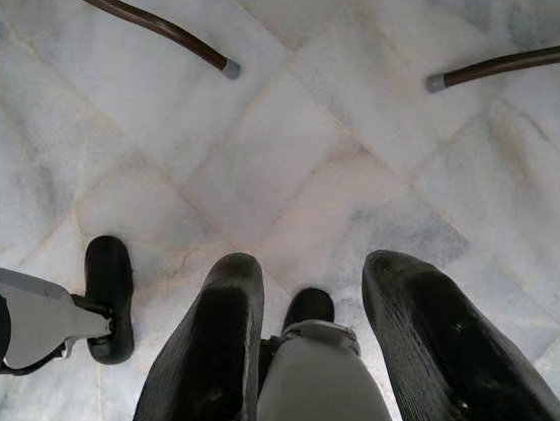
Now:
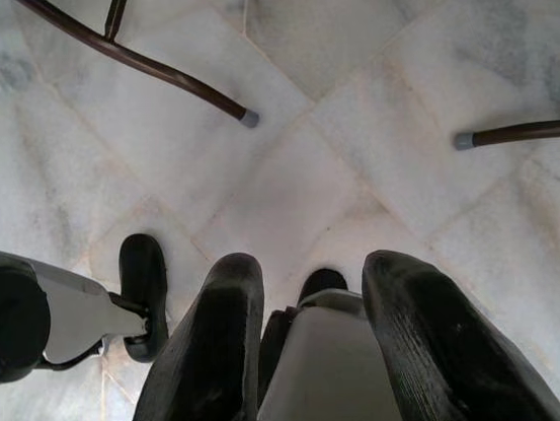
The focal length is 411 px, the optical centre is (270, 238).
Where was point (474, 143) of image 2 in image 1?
[445, 84]
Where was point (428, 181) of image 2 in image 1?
[405, 122]
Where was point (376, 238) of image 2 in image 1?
[359, 179]
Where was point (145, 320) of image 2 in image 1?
moved
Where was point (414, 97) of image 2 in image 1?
[388, 44]
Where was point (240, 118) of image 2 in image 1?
[222, 68]
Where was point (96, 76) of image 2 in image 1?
[73, 33]
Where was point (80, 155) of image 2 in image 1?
[61, 113]
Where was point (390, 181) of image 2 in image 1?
[369, 124]
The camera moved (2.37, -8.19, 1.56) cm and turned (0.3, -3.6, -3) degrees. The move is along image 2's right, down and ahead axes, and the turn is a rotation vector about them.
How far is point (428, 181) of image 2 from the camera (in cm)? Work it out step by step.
Same point in image 1: (405, 122)
Lens distortion: small
Without the rotation = (405, 122) rotated by (-0.3, 3.6, 3) degrees = (440, 130)
Disparity in y = 130 - 181 = -51 px
Pixels from centre = 130 - 238 = -108 px
Depth = (focal length * move down - pixels from centre * move ahead) / disparity = (411 * (-8.19) - (-108) * 1.56) / (-51) = (-3366.09 - (-168.48)) / (-51) = -3197.61 / (-51) = 62.7 cm
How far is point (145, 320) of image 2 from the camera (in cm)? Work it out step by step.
Same point in image 1: it moved, so can't triangulate
Estimated depth ~ 58.8 cm
